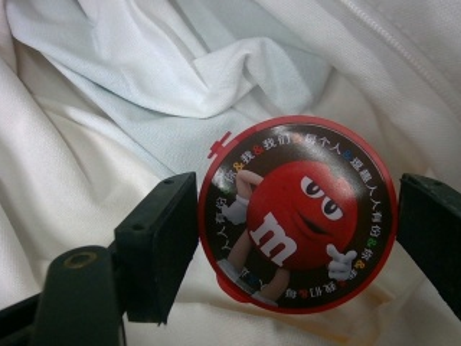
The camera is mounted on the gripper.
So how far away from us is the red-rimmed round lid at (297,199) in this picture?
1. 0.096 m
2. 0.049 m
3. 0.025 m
1

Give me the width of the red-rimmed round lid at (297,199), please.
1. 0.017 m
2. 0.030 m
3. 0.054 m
3

